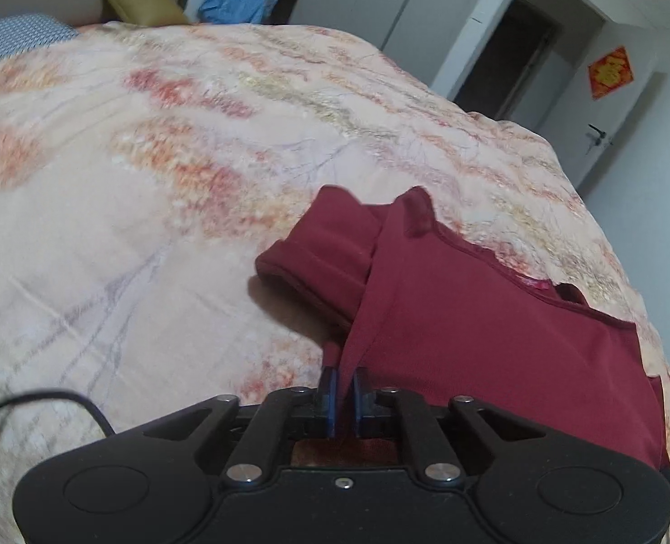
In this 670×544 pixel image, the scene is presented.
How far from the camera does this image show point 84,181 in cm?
20.0

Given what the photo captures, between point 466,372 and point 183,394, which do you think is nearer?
point 183,394

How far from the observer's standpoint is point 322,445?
0.139 m

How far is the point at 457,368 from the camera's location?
0.177 metres

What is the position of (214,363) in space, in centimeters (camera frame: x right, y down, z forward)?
(-6.0, 4.4, 15.6)

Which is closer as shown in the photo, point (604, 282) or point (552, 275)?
point (552, 275)

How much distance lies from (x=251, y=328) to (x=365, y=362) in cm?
6.4

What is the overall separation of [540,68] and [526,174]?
350.5 centimetres

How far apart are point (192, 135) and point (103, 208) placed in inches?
5.57

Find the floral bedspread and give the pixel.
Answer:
(159, 208)

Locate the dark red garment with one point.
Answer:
[499,326]

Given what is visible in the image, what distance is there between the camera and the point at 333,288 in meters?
0.190

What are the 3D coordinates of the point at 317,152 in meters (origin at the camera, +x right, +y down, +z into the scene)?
(-0.022, -0.146, 0.394)

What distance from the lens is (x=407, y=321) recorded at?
19.8 centimetres

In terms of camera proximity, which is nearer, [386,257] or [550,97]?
[386,257]

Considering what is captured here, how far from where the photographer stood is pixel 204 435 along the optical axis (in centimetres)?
7.1

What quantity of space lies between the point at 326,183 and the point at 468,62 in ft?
8.759

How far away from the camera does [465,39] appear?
2060 mm

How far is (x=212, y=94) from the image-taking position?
1.379 feet
